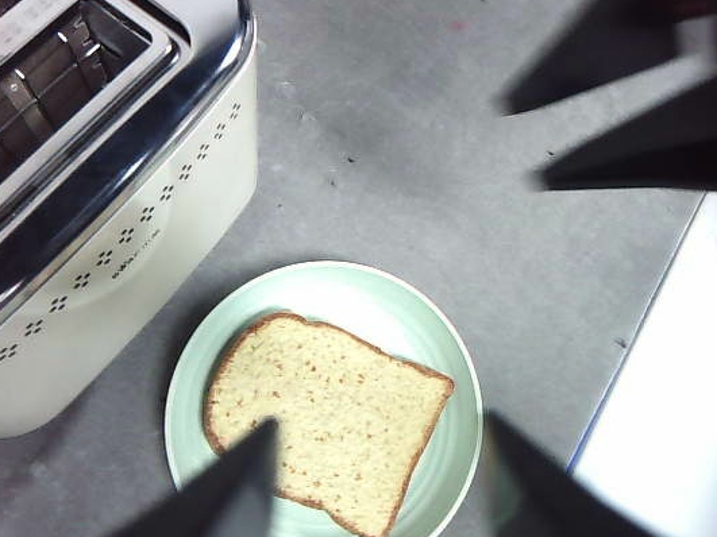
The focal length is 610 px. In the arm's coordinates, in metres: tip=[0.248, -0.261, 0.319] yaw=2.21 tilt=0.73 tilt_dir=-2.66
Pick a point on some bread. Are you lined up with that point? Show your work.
Bread: pixel (358, 410)
Going straight down, the gripper lands at: (326, 485)
Offset right in the image ≈ 0.019 m
Offset up in the image ≈ 0.046 m
Image right, in the arm's axes = (cos(yaw), sin(yaw)) = (cos(2.21), sin(2.21)) = (-0.597, 0.803)
Image up, in the arm's axes = (-sin(yaw), cos(yaw)) = (-0.803, -0.597)
Move = offset right × image right + offset up × image up = 0.019 × (-0.597, 0.803) + 0.046 × (-0.803, -0.597) = (-0.048, -0.012) m
Target = tip + move = (0.248, -0.261) + (-0.048, -0.012) = (0.200, -0.273) m
Distance to move = √((-0.048)² + (-0.012)²) = 0.049 m
Lined up (within 0.02 m)? 0.049 ≥ 0.02, so no
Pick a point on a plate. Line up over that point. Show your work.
Plate: pixel (361, 298)
Going straight down, the gripper lands at: (326, 485)
Offset right in the image ≈ 0.022 m
Offset up in the image ≈ 0.127 m
Image right, in the arm's axes = (cos(yaw), sin(yaw)) = (cos(2.21), sin(2.21)) = (-0.597, 0.803)
Image up, in the arm's axes = (-sin(yaw), cos(yaw)) = (-0.803, -0.597)
Move = offset right × image right + offset up × image up = 0.022 × (-0.597, 0.803) + 0.127 × (-0.803, -0.597) = (-0.115, -0.058) m
Target = tip + move = (0.248, -0.261) + (-0.115, -0.058) = (0.133, -0.319) m
Distance to move = √((-0.115)² + (-0.058)²) = 0.129 m
Lined up before the move (within 0.02 m)? 0.129 ≥ 0.02, so no
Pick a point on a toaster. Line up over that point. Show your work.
Toaster: pixel (99, 127)
Going straight down, the gripper lands at: (326, 485)
Offset right in the image ≈ -0.102 m
Offset up in the image ≈ 0.132 m
Image right, in the arm's axes = (cos(yaw), sin(yaw)) = (cos(2.21), sin(2.21)) = (-0.597, 0.803)
Image up, in the arm's axes = (-sin(yaw), cos(yaw)) = (-0.803, -0.597)
Move = offset right × image right + offset up × image up = -0.102 × (-0.597, 0.803) + 0.132 × (-0.803, -0.597) = (-0.045, -0.161) m
Target = tip + move = (0.248, -0.261) + (-0.045, -0.161) = (0.203, -0.422) m
Distance to move = √((-0.045)² + (-0.161)²) = 0.167 m
Lined up before the move (within 0.02 m)? 0.167 ≥ 0.02, so no
